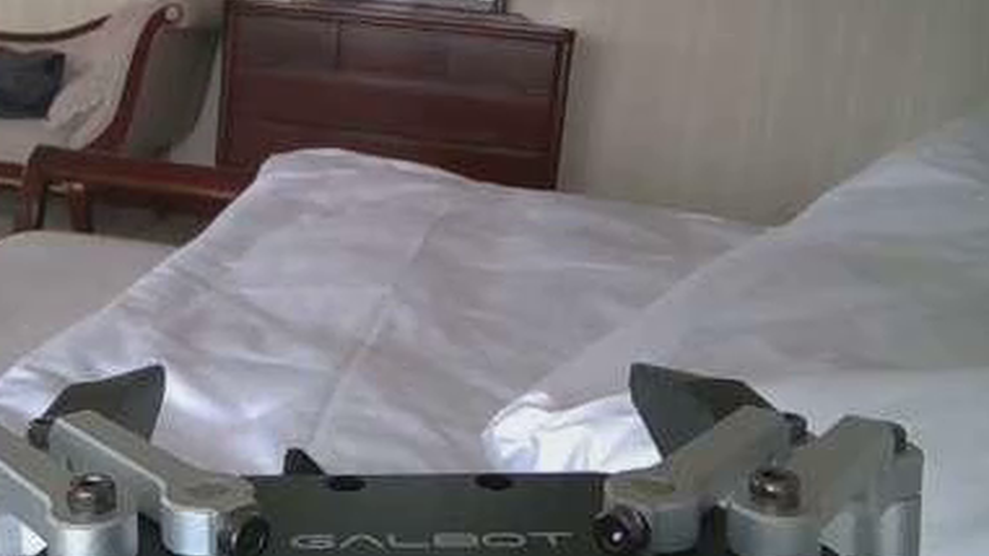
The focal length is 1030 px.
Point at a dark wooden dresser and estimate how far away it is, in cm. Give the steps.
Position in the image: (458, 92)
Opposite edges: (224, 80), (563, 102)
Span in pixels = sqrt((563 - 224)**2 + (102 - 80)**2) = 340 px
Real span ~ 112.9 cm
Distance = focal length * real span / span in pixels = 1030 * 112.9 / 340 = 342.0 cm
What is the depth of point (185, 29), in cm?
334.4
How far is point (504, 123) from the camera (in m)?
3.334
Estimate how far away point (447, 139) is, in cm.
337.3
